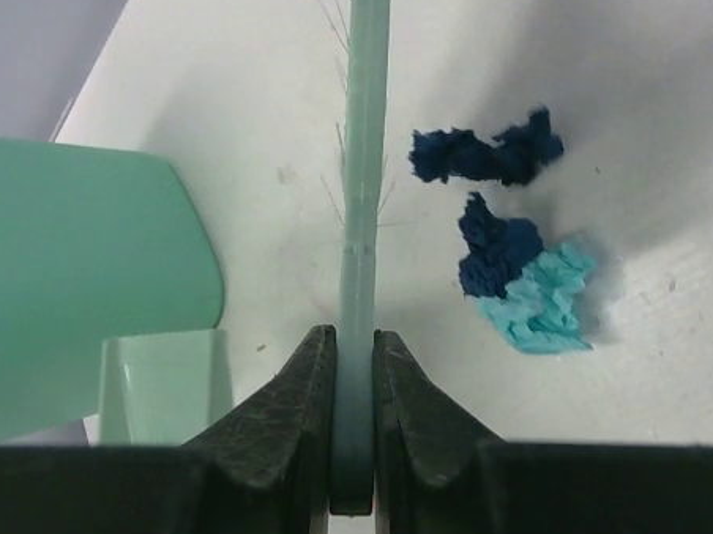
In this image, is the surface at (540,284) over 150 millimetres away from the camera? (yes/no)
yes

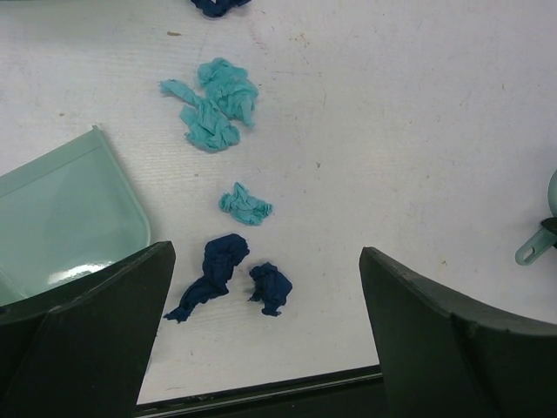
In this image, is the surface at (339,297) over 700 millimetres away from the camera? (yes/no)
no

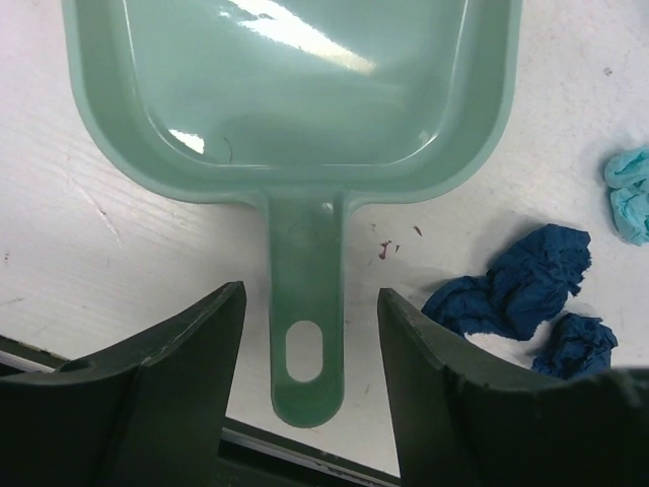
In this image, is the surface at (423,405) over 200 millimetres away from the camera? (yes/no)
no

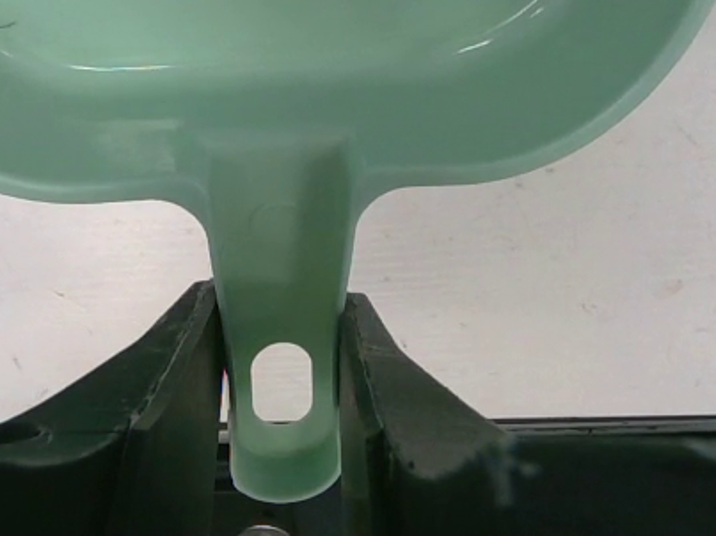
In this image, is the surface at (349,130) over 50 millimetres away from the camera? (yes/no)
yes

